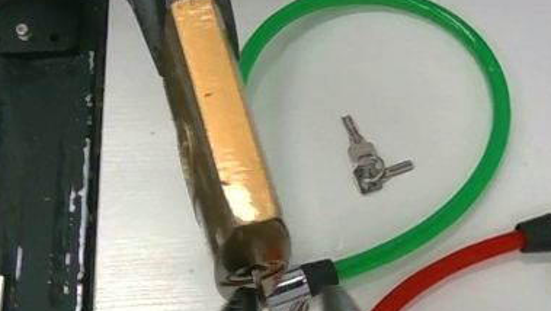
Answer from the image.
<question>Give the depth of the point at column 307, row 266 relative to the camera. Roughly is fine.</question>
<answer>14 in.</answer>
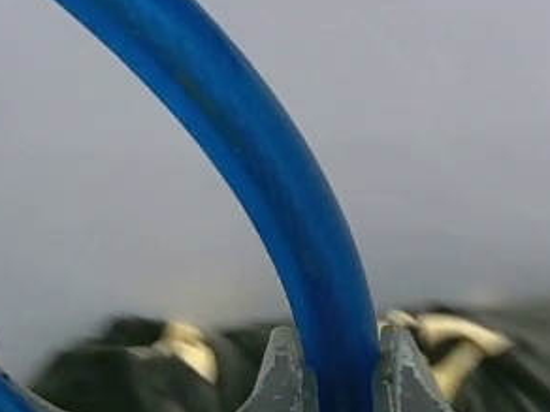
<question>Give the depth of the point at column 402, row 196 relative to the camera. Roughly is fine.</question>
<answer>31 in.</answer>
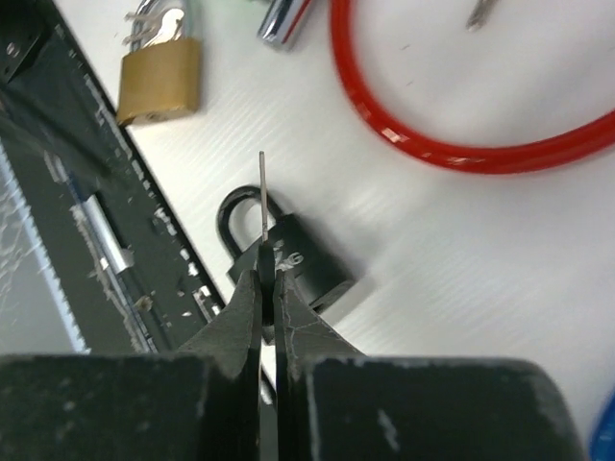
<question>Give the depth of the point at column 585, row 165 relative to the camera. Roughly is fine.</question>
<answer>7 in.</answer>
